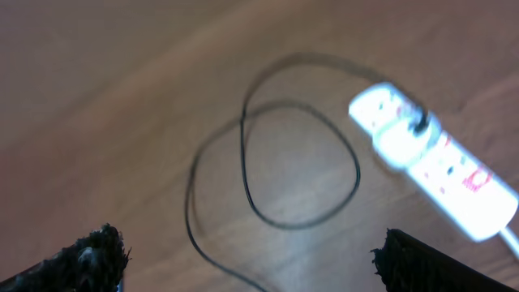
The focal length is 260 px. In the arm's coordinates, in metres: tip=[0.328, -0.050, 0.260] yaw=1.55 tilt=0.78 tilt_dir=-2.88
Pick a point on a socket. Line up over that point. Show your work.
Socket: pixel (435, 158)
Going straight down, the gripper lands at: (314, 234)
Offset right in the picture ≈ 0.146 m
Offset up in the picture ≈ 0.085 m
Picture right, in the arm's axes = (cos(yaw), sin(yaw)) = (cos(1.55), sin(1.55)) = (0.021, 1.000)
Picture up, in the arm's axes = (-sin(yaw), cos(yaw)) = (-1.000, 0.021)
Move = offset right × picture right + offset up × picture up = 0.146 × (0.021, 1.000) + 0.085 × (-1.000, 0.021) = (-0.082, 0.148) m
New position = tip + move = (0.328, -0.050) + (-0.082, 0.148) = (0.246, 0.098) m
Distance to move = √((-0.082)² + 0.148²) = 0.169 m
Lined up before moving (within 0.02 m)? 0.169 ≥ 0.02, so no
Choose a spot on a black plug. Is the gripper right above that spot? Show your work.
Black plug: pixel (420, 123)
Going straight down, the gripper lands at: (314, 234)
Offset right in the picture ≈ 0.128 m
Offset up in the picture ≈ 0.118 m
Picture right, in the arm's axes = (cos(yaw), sin(yaw)) = (cos(1.55), sin(1.55)) = (0.021, 1.000)
Picture up, in the arm's axes = (-sin(yaw), cos(yaw)) = (-1.000, 0.021)
Move = offset right × picture right + offset up × picture up = 0.128 × (0.021, 1.000) + 0.118 × (-1.000, 0.021) = (-0.115, 0.130) m
New position = tip + move = (0.328, -0.050) + (-0.115, 0.130) = (0.213, 0.080) m
Distance to move = √((-0.115)² + 0.130²) = 0.174 m
Lined up (within 0.02 m)? 0.174 ≥ 0.02, so no
